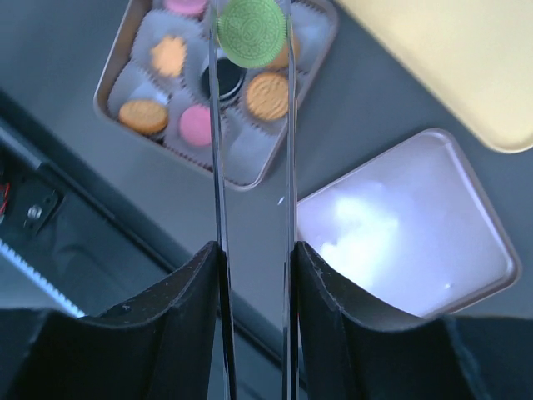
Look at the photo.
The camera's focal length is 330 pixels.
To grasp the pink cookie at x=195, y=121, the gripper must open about 32 mm.
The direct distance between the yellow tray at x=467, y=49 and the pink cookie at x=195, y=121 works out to 280 mm.
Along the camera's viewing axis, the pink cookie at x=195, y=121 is 337 mm out.
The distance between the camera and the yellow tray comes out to 318 mm.
